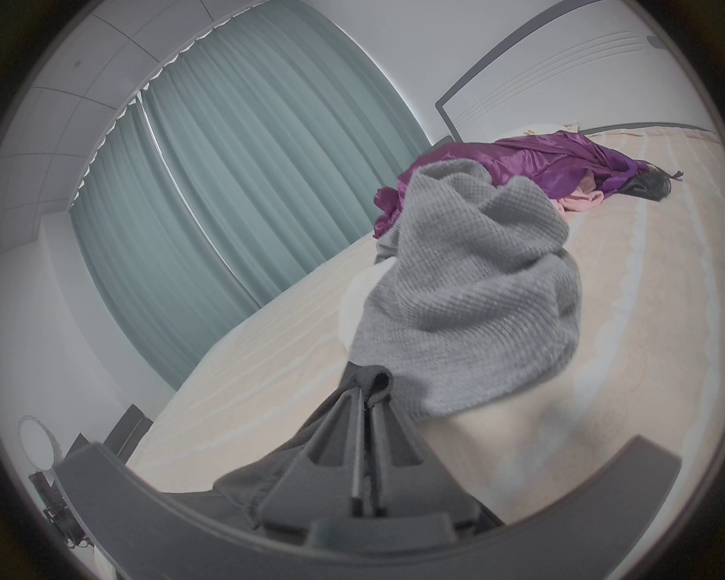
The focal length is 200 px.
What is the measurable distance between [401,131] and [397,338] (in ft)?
5.326

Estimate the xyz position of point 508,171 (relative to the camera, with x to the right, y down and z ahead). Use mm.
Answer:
(168, -135, 169)

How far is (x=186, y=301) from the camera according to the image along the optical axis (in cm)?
130.3

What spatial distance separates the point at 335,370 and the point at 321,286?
37.1 centimetres

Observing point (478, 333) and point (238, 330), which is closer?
point (478, 333)

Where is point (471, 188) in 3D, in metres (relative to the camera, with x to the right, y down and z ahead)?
(0.072, -0.066, 0.109)

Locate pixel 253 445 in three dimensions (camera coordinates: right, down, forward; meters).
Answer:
(-0.111, 0.158, 0.151)

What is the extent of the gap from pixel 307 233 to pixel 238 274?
595 mm

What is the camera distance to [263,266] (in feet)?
4.265

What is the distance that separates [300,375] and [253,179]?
1.376 metres

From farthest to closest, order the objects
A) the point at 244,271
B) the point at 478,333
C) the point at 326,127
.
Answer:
the point at 244,271 > the point at 326,127 > the point at 478,333

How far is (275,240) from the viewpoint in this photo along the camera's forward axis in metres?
1.257

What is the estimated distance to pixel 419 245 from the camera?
11.0 cm

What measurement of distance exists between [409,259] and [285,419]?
18.7 centimetres

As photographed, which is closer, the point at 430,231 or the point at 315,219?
the point at 430,231

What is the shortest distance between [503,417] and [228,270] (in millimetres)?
1631

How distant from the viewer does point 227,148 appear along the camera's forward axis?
0.977 m

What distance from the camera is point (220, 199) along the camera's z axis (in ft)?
3.574

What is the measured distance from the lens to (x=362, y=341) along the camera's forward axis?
142 mm

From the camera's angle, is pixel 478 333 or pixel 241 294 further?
pixel 241 294

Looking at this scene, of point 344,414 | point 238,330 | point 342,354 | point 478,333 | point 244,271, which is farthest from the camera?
point 244,271

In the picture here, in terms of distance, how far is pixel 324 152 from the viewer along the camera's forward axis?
112.7cm

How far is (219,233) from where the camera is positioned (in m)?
1.164
